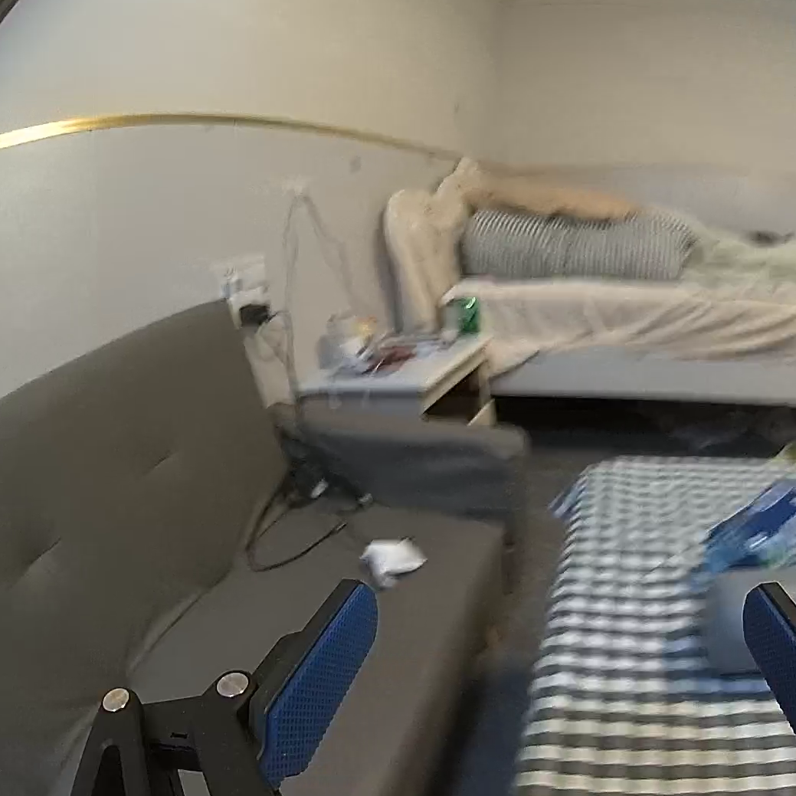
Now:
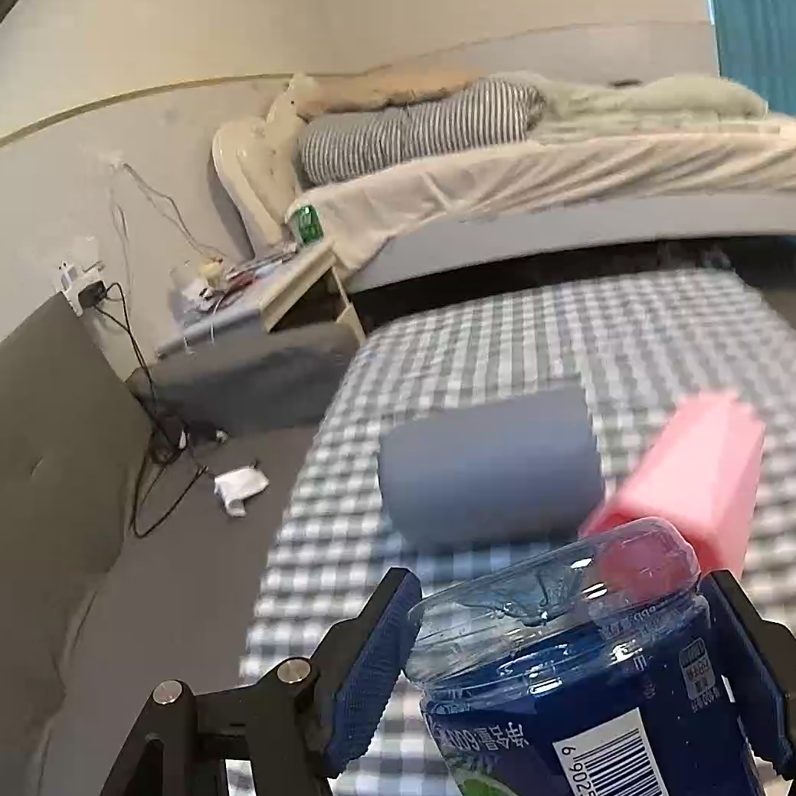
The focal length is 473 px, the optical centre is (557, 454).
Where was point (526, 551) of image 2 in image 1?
hidden
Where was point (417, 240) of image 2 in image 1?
[566, 358]
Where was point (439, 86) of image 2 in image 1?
[604, 210]
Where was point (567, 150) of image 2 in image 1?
[718, 306]
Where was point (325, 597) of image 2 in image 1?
[626, 702]
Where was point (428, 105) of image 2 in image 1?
[593, 226]
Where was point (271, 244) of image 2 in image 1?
[423, 322]
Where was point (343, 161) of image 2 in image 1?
[505, 259]
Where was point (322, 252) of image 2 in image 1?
[478, 348]
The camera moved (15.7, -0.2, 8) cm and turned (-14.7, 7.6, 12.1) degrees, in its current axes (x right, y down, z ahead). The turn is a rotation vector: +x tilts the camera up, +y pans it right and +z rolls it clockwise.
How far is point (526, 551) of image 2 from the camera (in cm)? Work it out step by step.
Same point in image 1: hidden, so can't triangulate
Depth ≈ 23.6 cm
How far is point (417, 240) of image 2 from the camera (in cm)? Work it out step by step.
Same point in image 1: (566, 358)
Lens distortion: too large to triangulate
Depth ≈ 126.4 cm
